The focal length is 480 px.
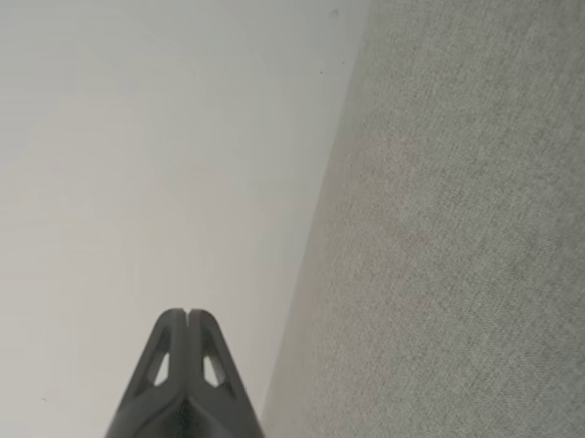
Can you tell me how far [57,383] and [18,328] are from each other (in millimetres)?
104

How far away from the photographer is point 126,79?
20.75 inches

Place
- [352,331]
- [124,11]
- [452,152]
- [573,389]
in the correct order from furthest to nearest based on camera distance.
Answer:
1. [124,11]
2. [352,331]
3. [452,152]
4. [573,389]

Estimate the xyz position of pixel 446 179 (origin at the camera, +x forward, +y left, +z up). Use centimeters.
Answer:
(23.0, -6.4, 1.7)

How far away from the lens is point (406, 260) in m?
0.254

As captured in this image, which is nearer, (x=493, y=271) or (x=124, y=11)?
(x=493, y=271)

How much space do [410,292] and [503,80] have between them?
0.329 feet

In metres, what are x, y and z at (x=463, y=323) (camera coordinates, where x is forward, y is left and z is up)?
(0.212, -0.066, -0.042)

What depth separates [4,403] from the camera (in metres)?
0.620

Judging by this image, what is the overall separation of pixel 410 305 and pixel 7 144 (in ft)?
1.551

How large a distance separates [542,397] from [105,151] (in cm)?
48.9

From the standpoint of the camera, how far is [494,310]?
19.6cm

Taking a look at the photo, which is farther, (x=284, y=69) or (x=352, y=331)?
(x=284, y=69)

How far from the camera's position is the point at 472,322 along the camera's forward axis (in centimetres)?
20.8

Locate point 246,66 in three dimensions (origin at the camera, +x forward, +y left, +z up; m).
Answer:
(0.569, 0.054, 0.175)

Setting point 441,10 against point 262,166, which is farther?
point 262,166

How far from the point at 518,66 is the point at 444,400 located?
134 mm

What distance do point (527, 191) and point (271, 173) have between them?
1.443 ft

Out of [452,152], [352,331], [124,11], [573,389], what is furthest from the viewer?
[124,11]

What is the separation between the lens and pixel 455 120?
0.750 feet

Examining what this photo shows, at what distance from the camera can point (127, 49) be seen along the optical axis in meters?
0.519

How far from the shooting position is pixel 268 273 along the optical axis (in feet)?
2.141

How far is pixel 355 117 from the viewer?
34.3cm
